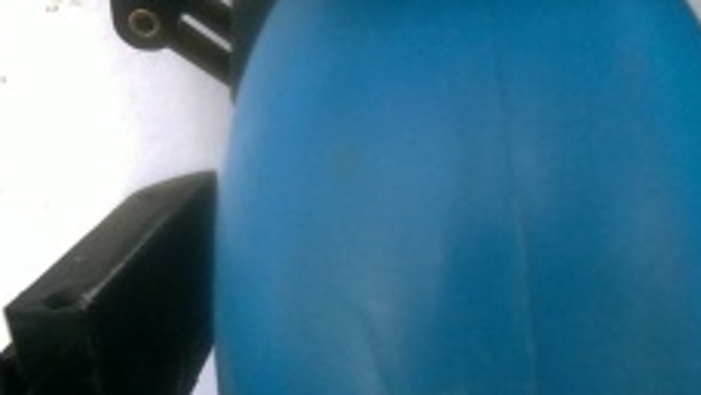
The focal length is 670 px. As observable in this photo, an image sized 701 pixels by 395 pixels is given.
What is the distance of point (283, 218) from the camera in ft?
0.202

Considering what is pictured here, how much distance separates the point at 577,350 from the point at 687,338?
10 millimetres

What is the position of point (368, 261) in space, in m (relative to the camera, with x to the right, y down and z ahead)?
(0.002, 0.006, 0.058)

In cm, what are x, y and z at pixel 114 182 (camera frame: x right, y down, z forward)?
(-9.1, -0.6, 26.8)

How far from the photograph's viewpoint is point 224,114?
0.253 metres

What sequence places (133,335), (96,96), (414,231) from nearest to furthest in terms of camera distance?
(414,231) → (133,335) → (96,96)

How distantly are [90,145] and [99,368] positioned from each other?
0.208 m

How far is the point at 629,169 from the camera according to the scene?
58 mm

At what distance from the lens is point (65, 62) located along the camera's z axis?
25.3 centimetres

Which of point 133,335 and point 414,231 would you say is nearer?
point 414,231

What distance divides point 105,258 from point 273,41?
0.104 ft

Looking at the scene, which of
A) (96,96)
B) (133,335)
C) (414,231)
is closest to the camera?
(414,231)

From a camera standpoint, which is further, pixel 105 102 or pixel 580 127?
pixel 105 102

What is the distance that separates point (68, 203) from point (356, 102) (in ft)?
0.784

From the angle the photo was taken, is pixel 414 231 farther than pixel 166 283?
No

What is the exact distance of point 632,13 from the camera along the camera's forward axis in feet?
0.205

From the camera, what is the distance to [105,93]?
256 mm

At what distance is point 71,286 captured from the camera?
0.241 ft

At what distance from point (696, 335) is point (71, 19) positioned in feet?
0.799

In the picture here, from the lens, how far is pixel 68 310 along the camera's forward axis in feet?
0.230

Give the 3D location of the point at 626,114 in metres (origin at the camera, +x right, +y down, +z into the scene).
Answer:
(0.025, -0.008, 0.059)

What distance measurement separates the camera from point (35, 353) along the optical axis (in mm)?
71
